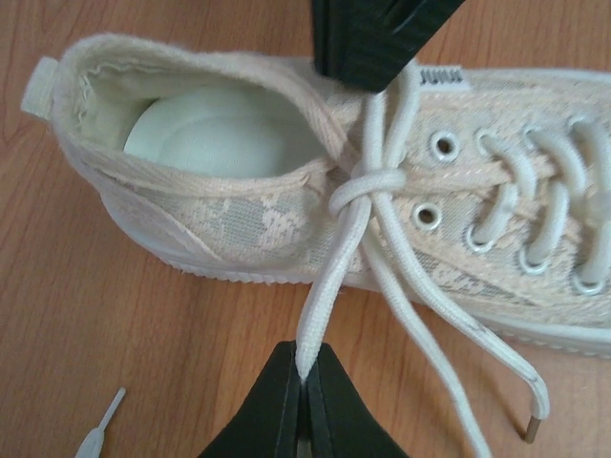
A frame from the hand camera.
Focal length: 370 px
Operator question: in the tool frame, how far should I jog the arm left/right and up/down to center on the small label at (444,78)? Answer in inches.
right 1.6 inches; up 2.6 inches

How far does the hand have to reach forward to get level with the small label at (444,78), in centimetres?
4.5 centimetres

